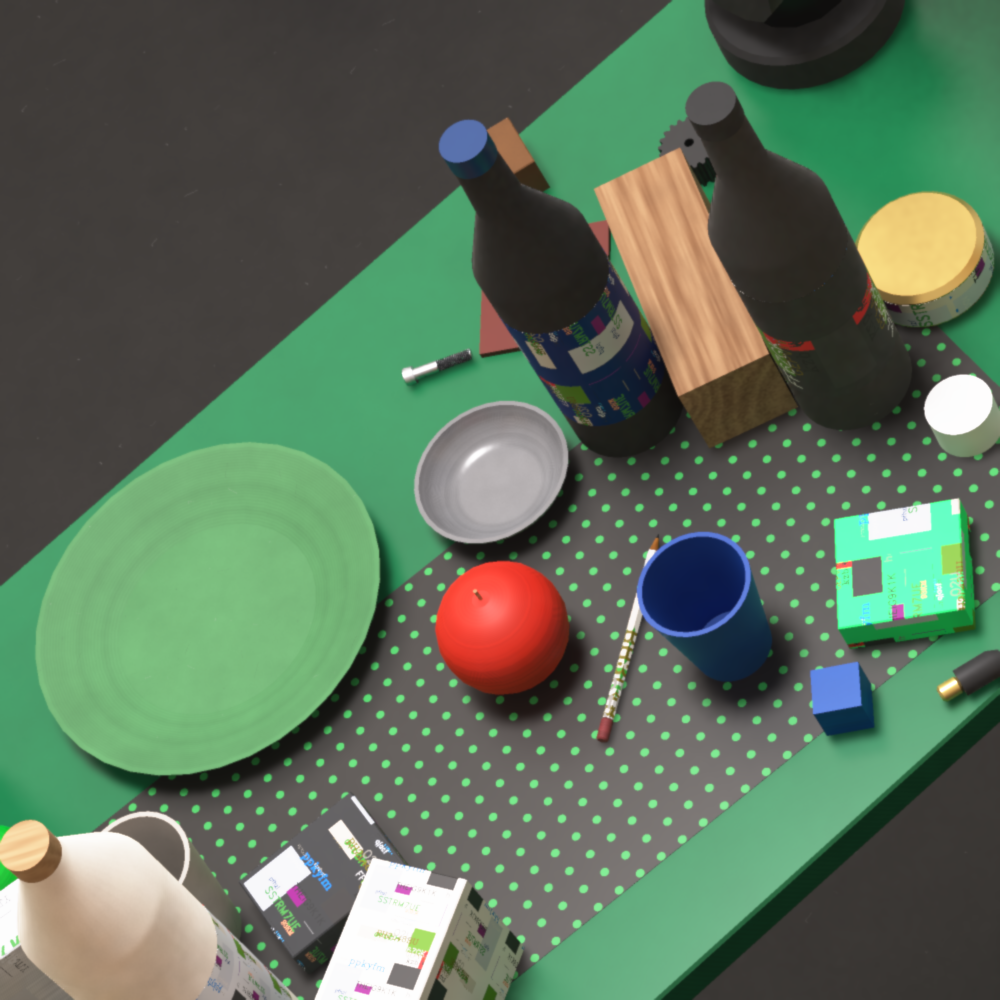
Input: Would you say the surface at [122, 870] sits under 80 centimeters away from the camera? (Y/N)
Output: N
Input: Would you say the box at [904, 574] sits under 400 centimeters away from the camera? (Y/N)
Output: Y
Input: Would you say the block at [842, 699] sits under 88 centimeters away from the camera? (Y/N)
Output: N
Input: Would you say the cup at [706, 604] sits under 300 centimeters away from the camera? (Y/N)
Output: Y
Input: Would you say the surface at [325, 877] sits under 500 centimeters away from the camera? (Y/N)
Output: Y
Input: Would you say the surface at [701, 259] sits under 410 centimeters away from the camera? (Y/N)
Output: Y
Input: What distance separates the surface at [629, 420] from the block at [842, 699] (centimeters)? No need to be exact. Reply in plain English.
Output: Estimated: 25 centimeters.
